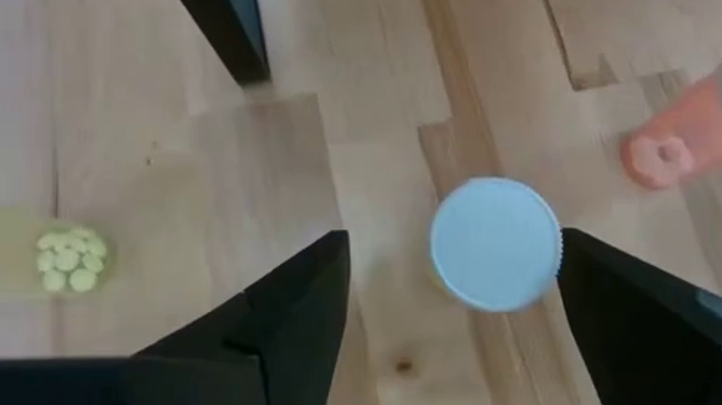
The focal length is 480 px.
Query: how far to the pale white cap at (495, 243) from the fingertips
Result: 2cm.
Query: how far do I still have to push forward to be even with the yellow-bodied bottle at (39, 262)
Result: 3cm.
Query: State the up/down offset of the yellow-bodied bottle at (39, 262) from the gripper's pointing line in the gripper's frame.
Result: Down by 2cm.
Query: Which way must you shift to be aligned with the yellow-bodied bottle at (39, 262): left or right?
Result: Left.
